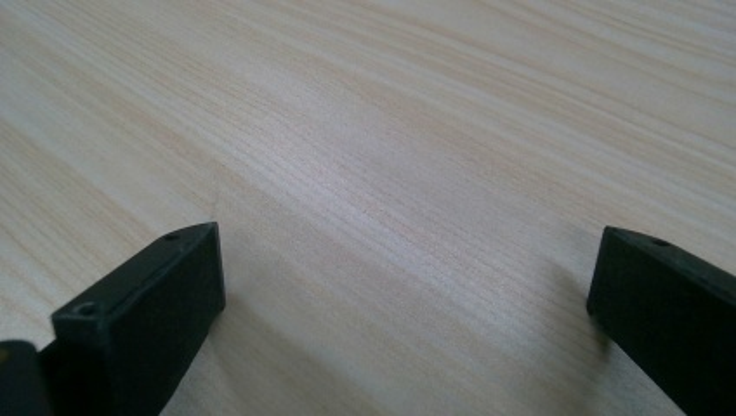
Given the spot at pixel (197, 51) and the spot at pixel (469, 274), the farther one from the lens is the spot at pixel (197, 51).
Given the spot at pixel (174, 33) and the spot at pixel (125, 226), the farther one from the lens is the spot at pixel (174, 33).
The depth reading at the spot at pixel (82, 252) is 10.4 cm.
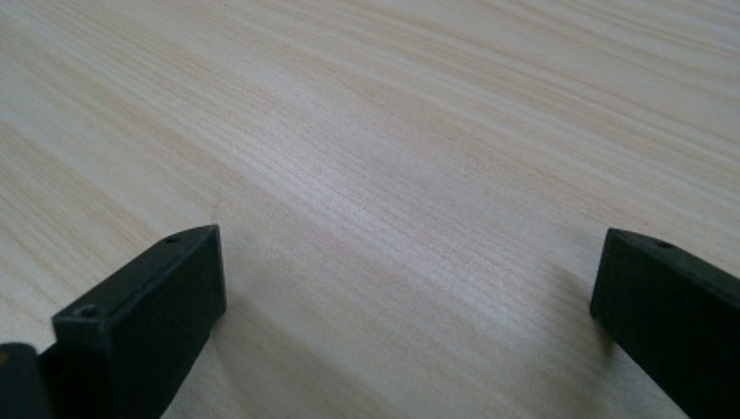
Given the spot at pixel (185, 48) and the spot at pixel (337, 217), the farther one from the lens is the spot at pixel (185, 48).
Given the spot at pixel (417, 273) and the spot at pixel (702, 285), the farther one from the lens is the spot at pixel (417, 273).
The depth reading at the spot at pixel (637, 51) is 13.8 cm.
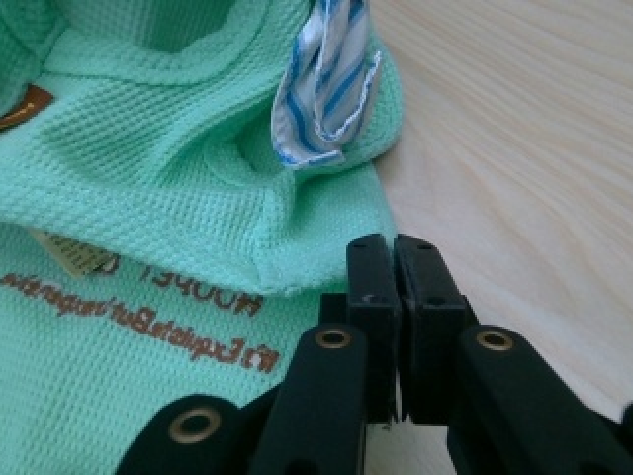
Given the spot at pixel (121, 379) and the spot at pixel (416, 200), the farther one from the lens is the spot at pixel (416, 200).
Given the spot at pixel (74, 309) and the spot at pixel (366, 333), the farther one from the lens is the spot at pixel (74, 309).
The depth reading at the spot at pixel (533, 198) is 15.1 cm.
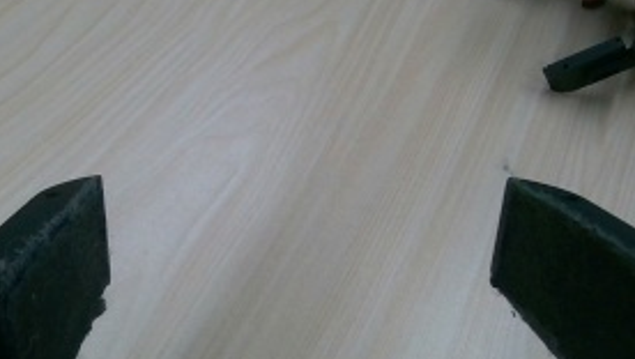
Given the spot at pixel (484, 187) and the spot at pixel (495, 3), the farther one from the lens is the spot at pixel (495, 3).
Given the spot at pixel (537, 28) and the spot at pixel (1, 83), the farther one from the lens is the spot at pixel (537, 28).
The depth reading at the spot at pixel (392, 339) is 22.0 cm.
